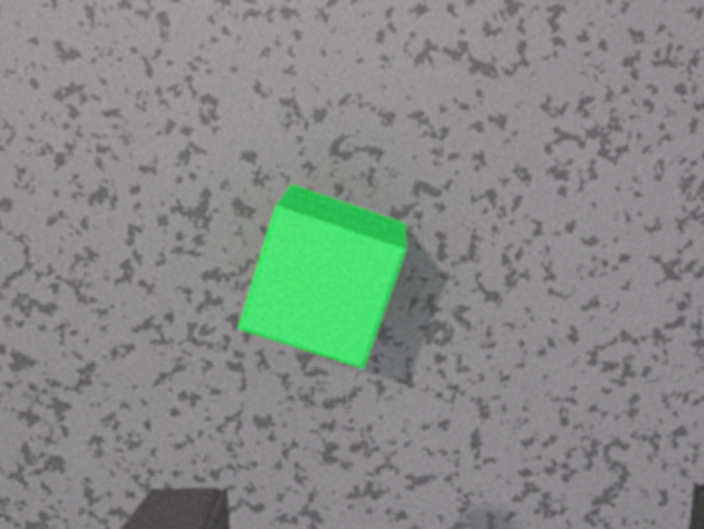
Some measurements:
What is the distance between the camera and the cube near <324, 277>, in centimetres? 22.1cm
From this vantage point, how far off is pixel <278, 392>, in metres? 0.269m
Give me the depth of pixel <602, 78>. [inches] 9.4in
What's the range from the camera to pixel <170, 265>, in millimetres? 259mm
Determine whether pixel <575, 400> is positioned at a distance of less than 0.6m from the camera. yes
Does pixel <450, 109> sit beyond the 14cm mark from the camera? yes
